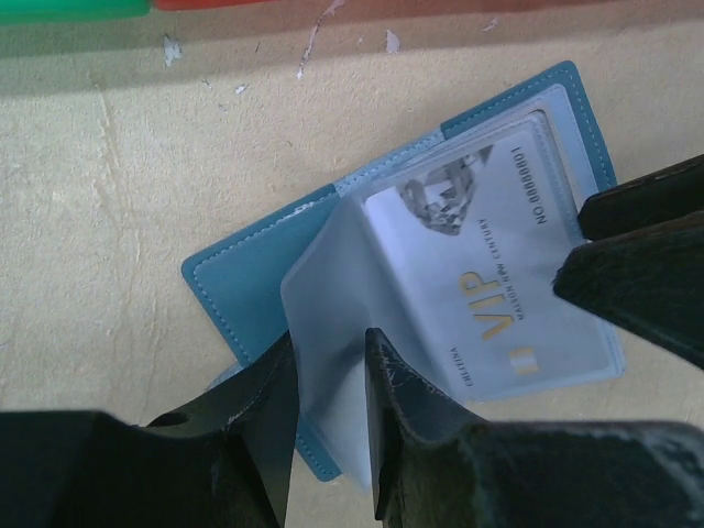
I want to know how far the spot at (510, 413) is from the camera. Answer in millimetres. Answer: Somewhere near 187mm.
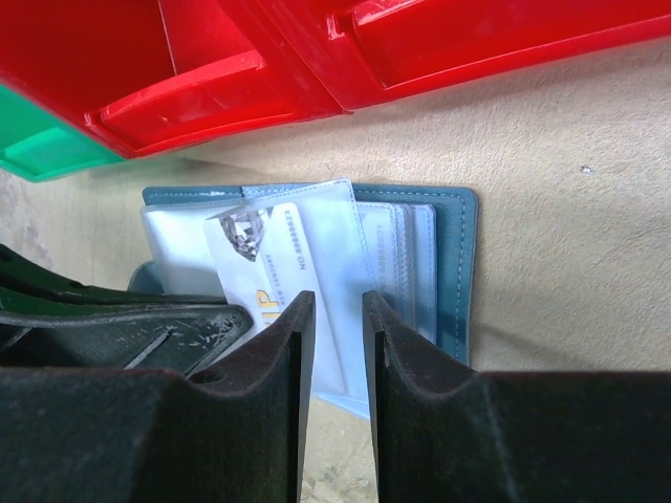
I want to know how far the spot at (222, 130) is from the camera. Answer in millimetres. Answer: Somewhere near 144mm.
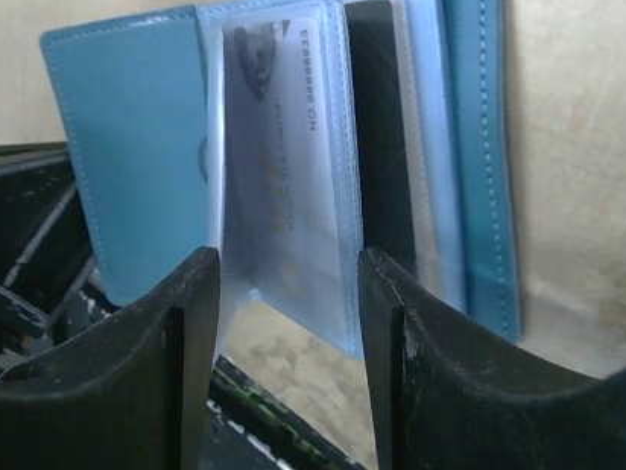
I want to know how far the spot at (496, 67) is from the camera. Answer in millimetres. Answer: Somewhere near 137mm.
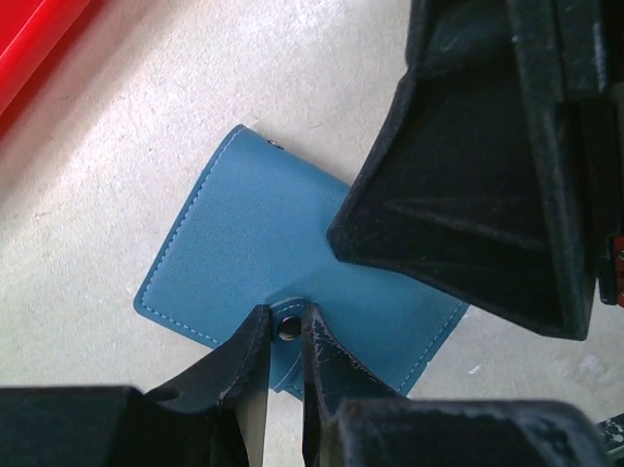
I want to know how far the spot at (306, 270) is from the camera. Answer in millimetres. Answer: Somewhere near 151mm.
